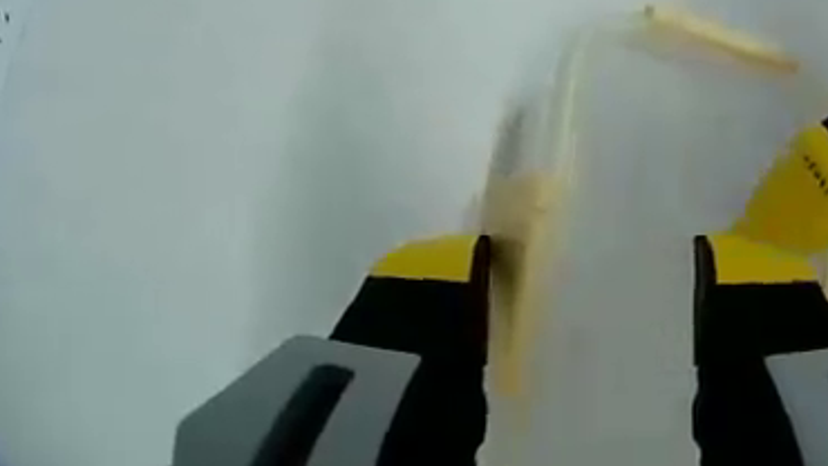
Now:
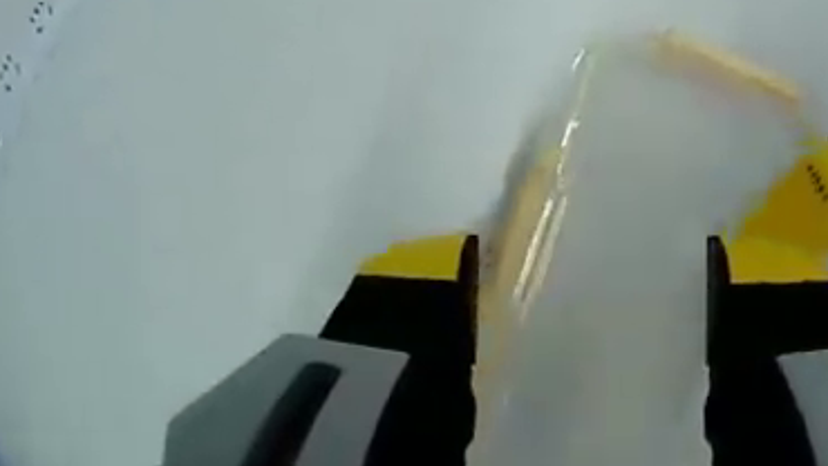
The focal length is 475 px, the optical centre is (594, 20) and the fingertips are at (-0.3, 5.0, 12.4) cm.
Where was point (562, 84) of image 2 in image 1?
[539, 66]
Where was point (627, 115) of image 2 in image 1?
[620, 104]
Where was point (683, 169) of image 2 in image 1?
[682, 157]
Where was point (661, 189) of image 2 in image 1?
[663, 182]
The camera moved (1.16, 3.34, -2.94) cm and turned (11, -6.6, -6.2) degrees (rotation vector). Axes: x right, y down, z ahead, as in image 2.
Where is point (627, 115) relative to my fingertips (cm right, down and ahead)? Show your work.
Match in image 1: (620, 104)
Lens distortion: small
Without the rotation = (620, 104) rotated by (-11, 6.6, 6.2) degrees = (663, 210)
Shift in y = 210 − 115 = 95 px
Pixels from centre = 210 − 20 = 190 px
Depth = (focal length × move down − pixels from centre × move ahead) ÷ shift = (475 × 3.34 − 190 × (-2.94)) ÷ 95 = (1586.5 − (-558.6)) ÷ 95 = 2145.1 ÷ 95 = 22.6 cm
Right of the camera = (x − centre x) × depth ÷ focal length = (627 − 594) × 22.6 ÷ 475 = 1.6 cm
Down from the camera = (y − centre y) × depth ÷ focal length = (115 − 20) × 22.6 ÷ 475 = 4.5 cm
Offset = (right, down, depth) − fingertips = (1.6, 4.5, 22.6) − (-0.3, 5.0, 12.4) = (1.9, -0.5, 10.2) cm
Between the fingers? no
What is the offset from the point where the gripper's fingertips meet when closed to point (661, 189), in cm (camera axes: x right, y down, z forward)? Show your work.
Match in image 1: (663, 182)
Lens distortion: small
Without the rotation = (663, 182) rotated by (-11, 6.6, 6.2) degrees = (704, 308)
Shift in y = 308 − 189 = 119 px
Pixels from centre = 308 − 20 = 288 px
Depth = (focal length × move down − pixels from centre × move ahead) ÷ shift = (475 × 3.34 − 288 × (-2.94)) ÷ 119 = (1586.5 − (-846.72)) ÷ 119 = 2433.22 ÷ 119 = 20.4 cm
Right of the camera ≈ 3.0 cm
Down from the camera ≈ 7.7 cm
Offset = (right, down, depth) − fingertips = (3.0, 7.7, 20.4) − (-0.3, 5.0, 12.4) = (3.3, 2.7, 8.0) cm
Between the fingers? no
